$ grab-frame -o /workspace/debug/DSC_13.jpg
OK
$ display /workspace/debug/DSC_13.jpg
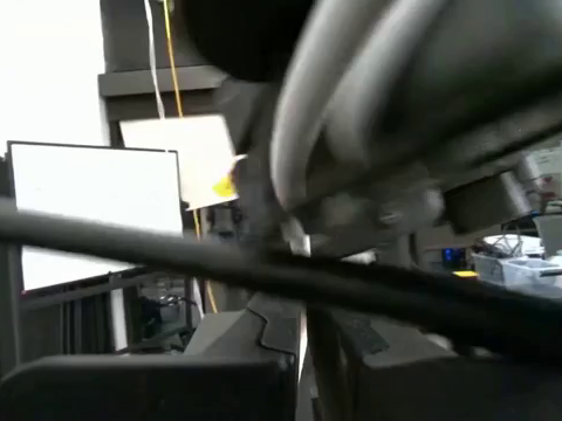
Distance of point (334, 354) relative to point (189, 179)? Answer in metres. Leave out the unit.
3.32
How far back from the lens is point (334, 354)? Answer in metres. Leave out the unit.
0.07
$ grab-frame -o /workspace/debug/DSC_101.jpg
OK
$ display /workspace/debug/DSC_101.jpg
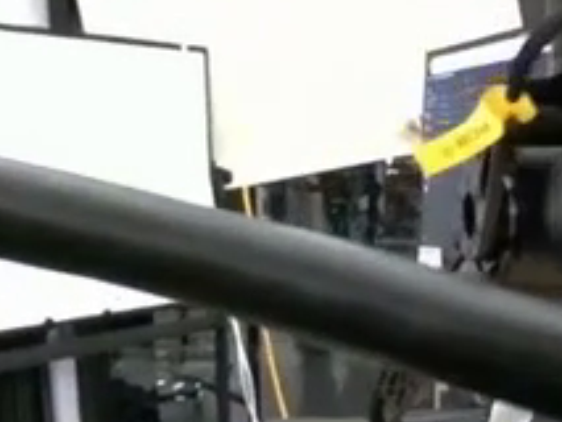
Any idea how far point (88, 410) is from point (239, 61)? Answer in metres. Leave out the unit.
1.42
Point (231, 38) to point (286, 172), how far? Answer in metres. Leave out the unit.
0.54
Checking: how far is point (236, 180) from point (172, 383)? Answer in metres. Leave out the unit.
0.89
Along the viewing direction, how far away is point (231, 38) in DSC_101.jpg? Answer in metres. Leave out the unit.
3.37
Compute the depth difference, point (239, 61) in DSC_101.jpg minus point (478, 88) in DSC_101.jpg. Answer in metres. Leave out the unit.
2.10
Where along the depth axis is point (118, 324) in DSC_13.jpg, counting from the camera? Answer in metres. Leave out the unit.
2.94
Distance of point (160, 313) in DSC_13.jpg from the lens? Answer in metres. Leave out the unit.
3.43
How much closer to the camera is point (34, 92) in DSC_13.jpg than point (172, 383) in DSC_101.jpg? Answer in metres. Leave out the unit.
0.94
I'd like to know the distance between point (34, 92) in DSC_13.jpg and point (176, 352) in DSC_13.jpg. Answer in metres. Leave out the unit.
2.23
